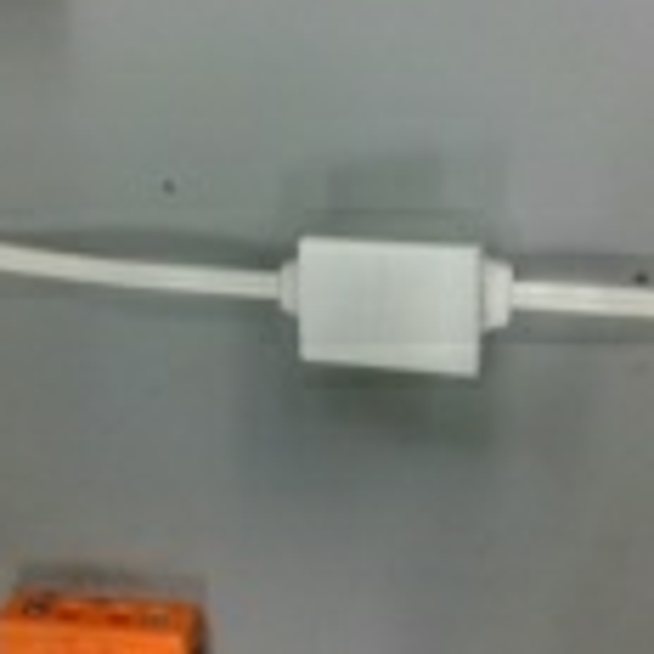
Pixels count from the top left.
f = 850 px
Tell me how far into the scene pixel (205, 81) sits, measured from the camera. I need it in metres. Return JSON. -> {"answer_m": 0.218}
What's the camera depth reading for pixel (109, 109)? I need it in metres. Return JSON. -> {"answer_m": 0.223}
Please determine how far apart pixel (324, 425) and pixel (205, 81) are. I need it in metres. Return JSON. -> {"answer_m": 0.095}
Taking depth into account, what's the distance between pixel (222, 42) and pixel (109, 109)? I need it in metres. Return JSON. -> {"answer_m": 0.034}
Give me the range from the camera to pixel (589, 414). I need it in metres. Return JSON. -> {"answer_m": 0.225}
